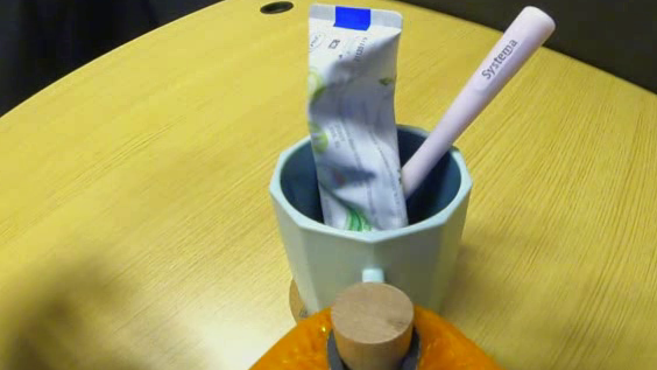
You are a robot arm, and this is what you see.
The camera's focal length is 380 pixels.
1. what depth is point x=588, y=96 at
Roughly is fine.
277 millimeters.
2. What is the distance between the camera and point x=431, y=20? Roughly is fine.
429 millimeters.
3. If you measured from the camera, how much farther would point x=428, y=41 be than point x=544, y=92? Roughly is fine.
97 millimeters.
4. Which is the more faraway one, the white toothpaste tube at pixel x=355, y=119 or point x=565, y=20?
Point x=565, y=20.
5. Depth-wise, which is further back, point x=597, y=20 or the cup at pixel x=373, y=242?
Point x=597, y=20.
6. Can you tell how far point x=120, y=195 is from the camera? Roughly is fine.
255 millimeters.
